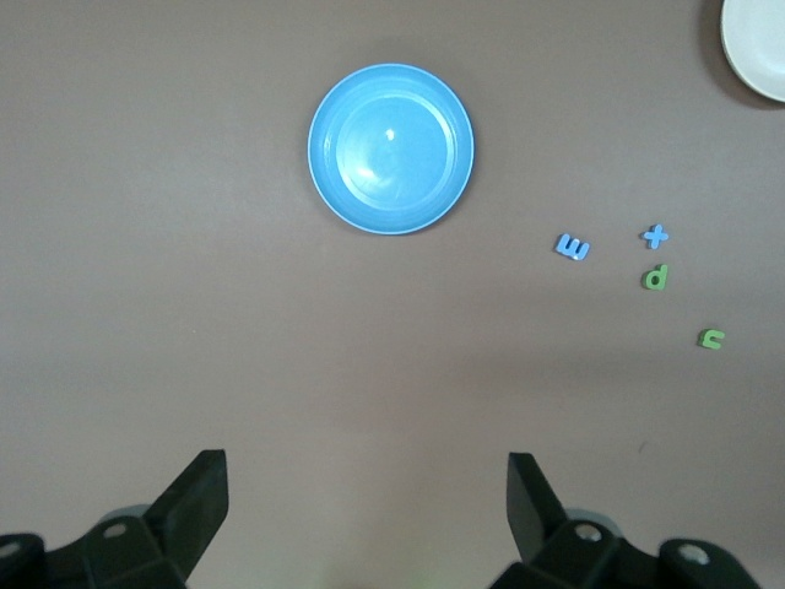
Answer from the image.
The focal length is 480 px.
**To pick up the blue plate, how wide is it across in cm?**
Just about 19.7 cm.

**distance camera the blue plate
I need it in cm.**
Looks like 58.4 cm.

